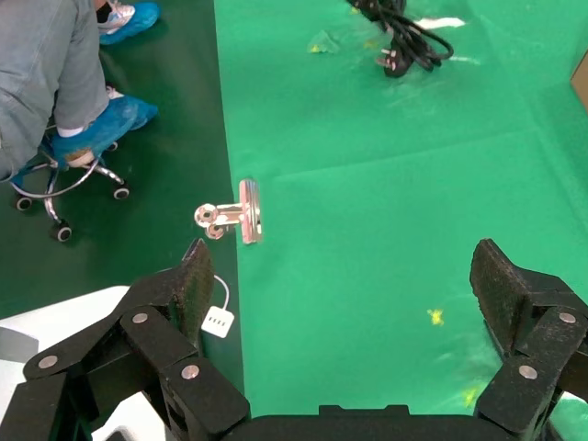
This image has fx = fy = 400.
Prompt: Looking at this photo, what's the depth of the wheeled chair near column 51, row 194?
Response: From where the picture was taken, the wheeled chair near column 51, row 194 is about 1452 millimetres away.

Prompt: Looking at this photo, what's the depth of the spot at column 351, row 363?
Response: From where the picture was taken, the spot at column 351, row 363 is about 338 millimetres away.

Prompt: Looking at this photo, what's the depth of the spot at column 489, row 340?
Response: From where the picture was taken, the spot at column 489, row 340 is about 330 millimetres away.

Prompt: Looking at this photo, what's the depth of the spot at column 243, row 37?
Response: From where the picture was taken, the spot at column 243, row 37 is about 554 millimetres away.

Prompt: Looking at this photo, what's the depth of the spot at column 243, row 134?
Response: From where the picture was taken, the spot at column 243, row 134 is about 473 millimetres away.

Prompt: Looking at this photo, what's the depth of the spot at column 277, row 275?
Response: From where the picture was taken, the spot at column 277, row 275 is about 385 millimetres away.

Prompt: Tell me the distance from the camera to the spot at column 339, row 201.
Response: The spot at column 339, row 201 sits 412 millimetres from the camera.

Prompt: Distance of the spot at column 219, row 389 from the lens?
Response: The image puts the spot at column 219, row 389 at a depth of 77 millimetres.

